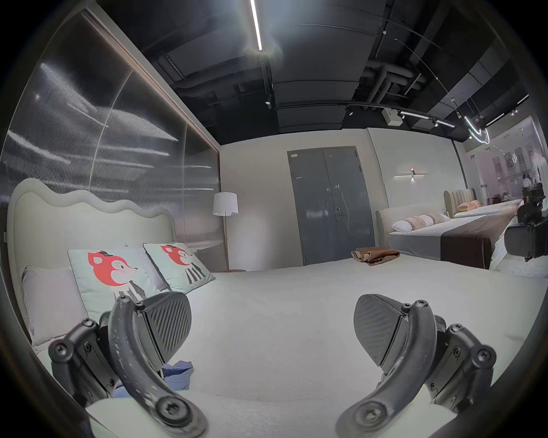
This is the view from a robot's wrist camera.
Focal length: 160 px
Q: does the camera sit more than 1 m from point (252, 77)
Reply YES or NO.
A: YES
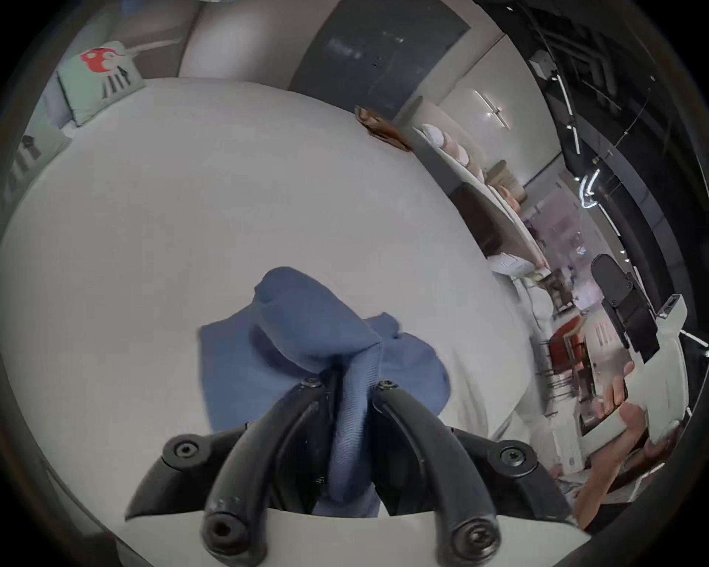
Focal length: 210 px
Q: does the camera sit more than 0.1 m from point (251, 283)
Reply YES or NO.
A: YES
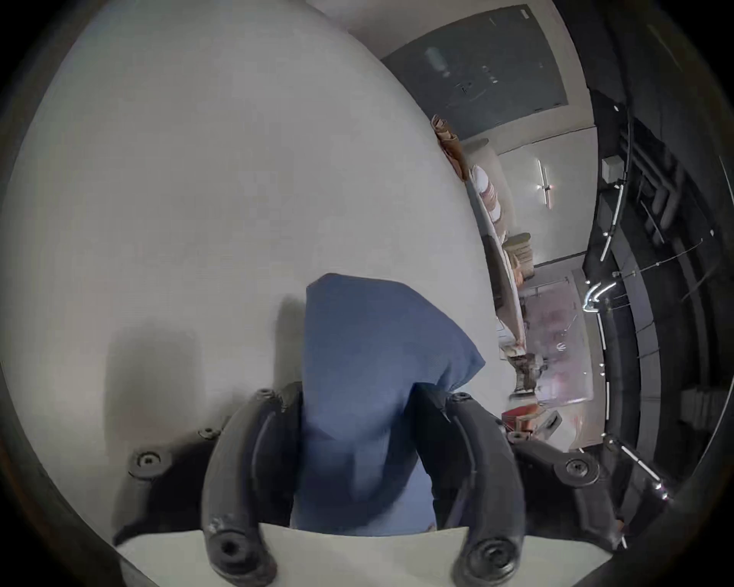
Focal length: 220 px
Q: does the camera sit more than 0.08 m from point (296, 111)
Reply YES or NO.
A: YES
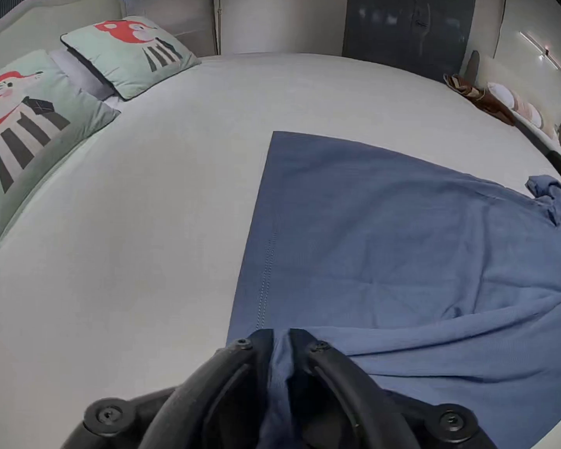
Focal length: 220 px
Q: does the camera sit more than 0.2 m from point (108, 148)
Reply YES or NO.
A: YES
